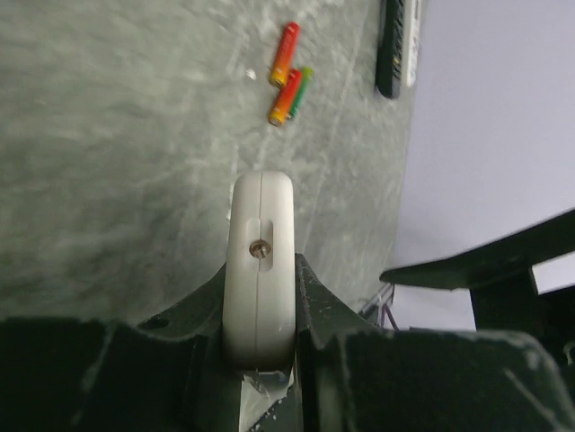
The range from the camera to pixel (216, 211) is 19.7 cm.
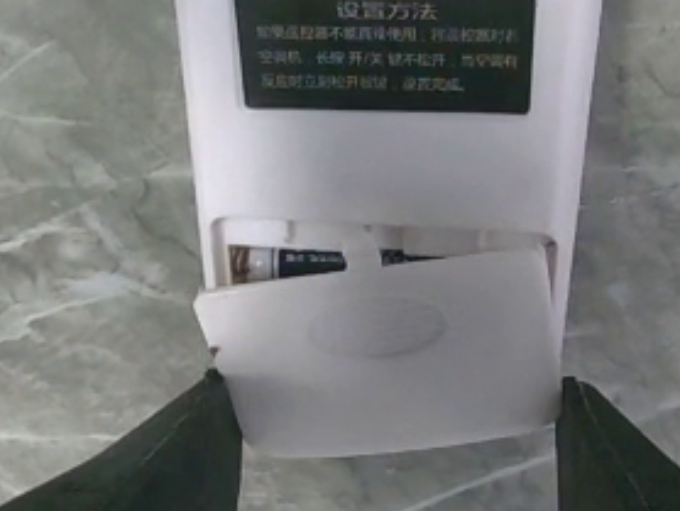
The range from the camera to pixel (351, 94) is 12.5 cm.
